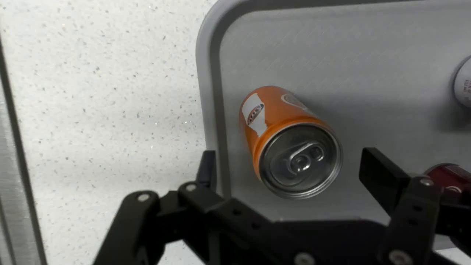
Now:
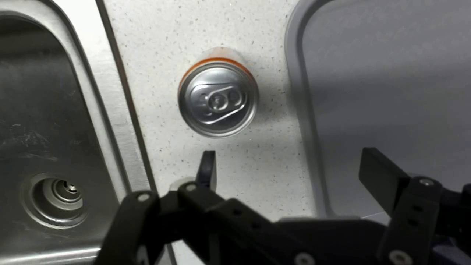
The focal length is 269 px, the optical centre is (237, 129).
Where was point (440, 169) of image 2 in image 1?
[351, 209]
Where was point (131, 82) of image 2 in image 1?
[8, 55]
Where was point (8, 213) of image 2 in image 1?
out of view
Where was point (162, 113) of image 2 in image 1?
[46, 99]
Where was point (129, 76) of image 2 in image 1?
[6, 46]
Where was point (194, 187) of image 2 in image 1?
on the gripper
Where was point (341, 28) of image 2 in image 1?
[264, 43]
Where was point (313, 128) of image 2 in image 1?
[222, 145]
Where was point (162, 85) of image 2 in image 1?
[49, 66]
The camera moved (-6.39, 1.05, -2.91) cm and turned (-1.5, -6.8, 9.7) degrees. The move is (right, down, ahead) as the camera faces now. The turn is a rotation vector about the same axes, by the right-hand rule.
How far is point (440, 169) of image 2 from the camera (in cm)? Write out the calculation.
Same point in image 1: (351, 209)
Lens distortion: small
Without the rotation = (351, 209) rotated by (1.5, 6.8, -9.7) degrees = (402, 182)
Disparity in x = 402 - 440 = -38 px
Pixels from centre = 402 - 237 = 165 px
Depth = (focal length * move right - pixels from centre * move ahead) / disparity = (269 * (-6.39) - 165 * (-2.91)) / (-38) = (-1718.91 - (-480.15)) / (-38) = -1238.76 / (-38) = 32.6 cm
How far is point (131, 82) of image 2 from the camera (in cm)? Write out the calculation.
Same point in image 1: (8, 55)
Lens distortion: small
Without the rotation = (8, 55) rotated by (1.5, 6.8, -9.7) degrees = (48, 88)
Disparity in x = 48 - 131 = -83 px
Pixels from centre = 48 - 237 = -189 px
Depth = (focal length * move right - pixels from centre * move ahead) / disparity = (269 * (-6.39) - (-189) * (-2.91)) / (-83) = (-1718.91 - 549.99) / (-83) = -2268.9 / (-83) = 27.3 cm
